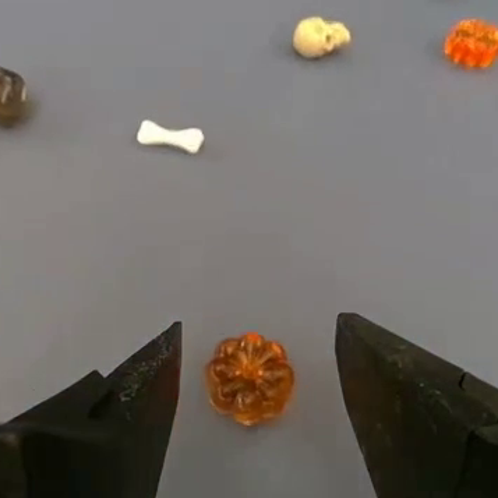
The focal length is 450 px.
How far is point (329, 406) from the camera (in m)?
0.119
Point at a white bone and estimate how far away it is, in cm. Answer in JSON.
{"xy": [184, 138], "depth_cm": 17.0}
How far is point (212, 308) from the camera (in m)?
0.135
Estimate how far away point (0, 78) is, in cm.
17.5
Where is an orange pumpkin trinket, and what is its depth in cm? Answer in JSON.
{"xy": [250, 375], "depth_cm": 11.6}
